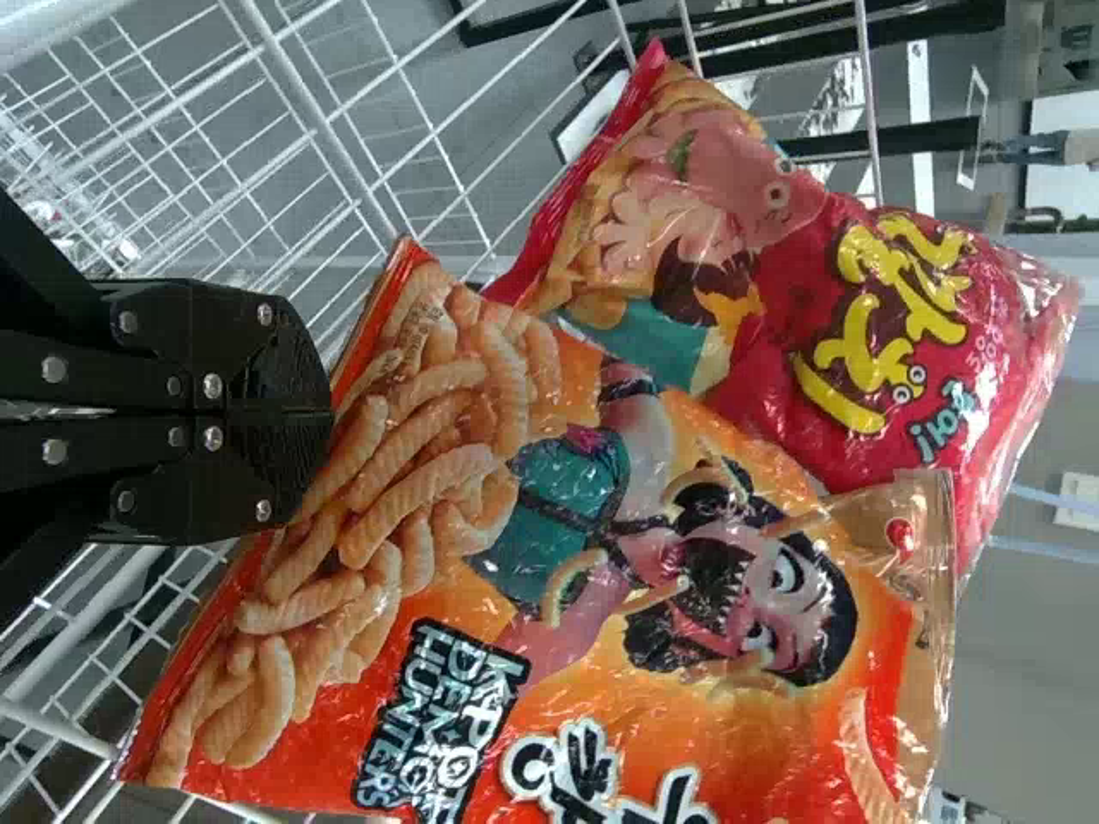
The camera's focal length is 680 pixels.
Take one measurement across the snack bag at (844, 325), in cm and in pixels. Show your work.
Physical size ~ 20.7 cm
Edge pixels: (575, 166), (1029, 435)
Size in the image = sqrt((1029 - 575)**2 + (435 - 166)**2) = 528 px
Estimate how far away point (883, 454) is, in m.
0.228
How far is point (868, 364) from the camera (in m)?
0.229
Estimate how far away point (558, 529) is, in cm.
17.7
